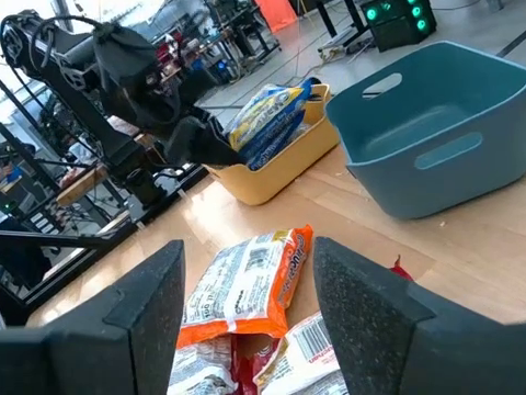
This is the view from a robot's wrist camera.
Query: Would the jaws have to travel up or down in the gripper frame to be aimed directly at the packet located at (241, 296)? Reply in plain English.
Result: In gripper coordinates, the vertical direction toward the packet located at (241, 296) is down.
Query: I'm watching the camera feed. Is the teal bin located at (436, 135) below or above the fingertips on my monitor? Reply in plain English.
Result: In the picture, the teal bin located at (436, 135) is above the fingertips.
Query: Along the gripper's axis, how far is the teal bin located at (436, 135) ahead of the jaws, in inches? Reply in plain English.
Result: The teal bin located at (436, 135) lies ahead of the gripper tips, along the gripper axis, by 6.4 in.
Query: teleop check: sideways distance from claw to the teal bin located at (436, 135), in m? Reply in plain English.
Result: The left-right offset of the teal bin located at (436, 135) with respect to the end effector is 0.152 m right.
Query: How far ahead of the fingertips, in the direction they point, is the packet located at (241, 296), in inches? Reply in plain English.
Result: Moving straight along its axis, the tool tip reaches the level of the packet located at (241, 296) after 6.1 in.
